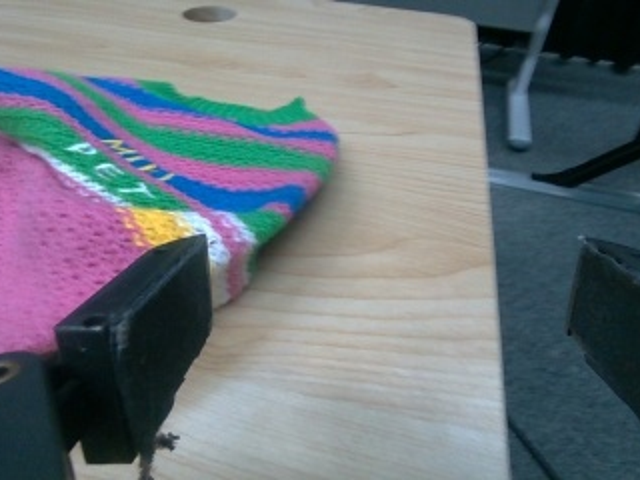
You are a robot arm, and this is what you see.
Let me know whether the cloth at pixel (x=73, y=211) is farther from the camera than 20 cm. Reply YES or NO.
NO

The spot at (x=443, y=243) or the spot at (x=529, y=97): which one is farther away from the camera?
the spot at (x=529, y=97)

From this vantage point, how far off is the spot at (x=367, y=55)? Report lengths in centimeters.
approx. 36.7 cm

